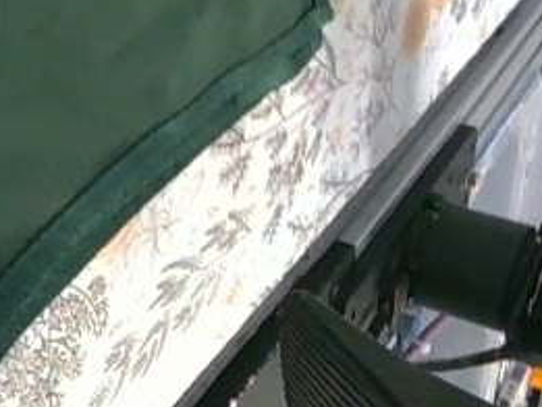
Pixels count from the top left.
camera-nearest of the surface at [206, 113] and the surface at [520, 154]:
the surface at [206, 113]
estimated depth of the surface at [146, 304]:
11.9 inches
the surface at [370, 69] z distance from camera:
17.1 inches
